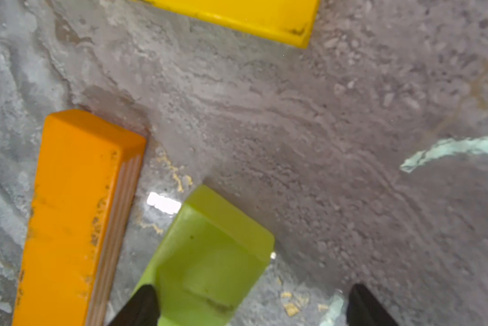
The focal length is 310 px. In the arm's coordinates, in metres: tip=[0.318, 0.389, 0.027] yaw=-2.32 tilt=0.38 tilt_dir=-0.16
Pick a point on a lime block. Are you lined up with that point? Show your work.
Lime block: at (213, 263)
Going straight down, the gripper lands at: (250, 304)
Offset right in the image ≈ -0.011 m
Offset up in the image ≈ 0.013 m
Image right, in the arm's axes = (cos(yaw), sin(yaw)) = (cos(-2.32), sin(-2.32)) = (-0.681, -0.732)
Image up, in the arm's axes = (-sin(yaw), cos(yaw)) = (0.732, -0.681)
Move = offset right × image right + offset up × image up = -0.011 × (-0.681, -0.732) + 0.013 × (0.732, -0.681) = (0.017, -0.001) m
Goal = tip + move = (0.318, 0.389) + (0.017, -0.001) = (0.335, 0.388) m
Length of the move = √(0.017² + (-0.001)²) = 0.017 m
Lined up (within 0.02 m)? 0.017 < 0.02, so yes
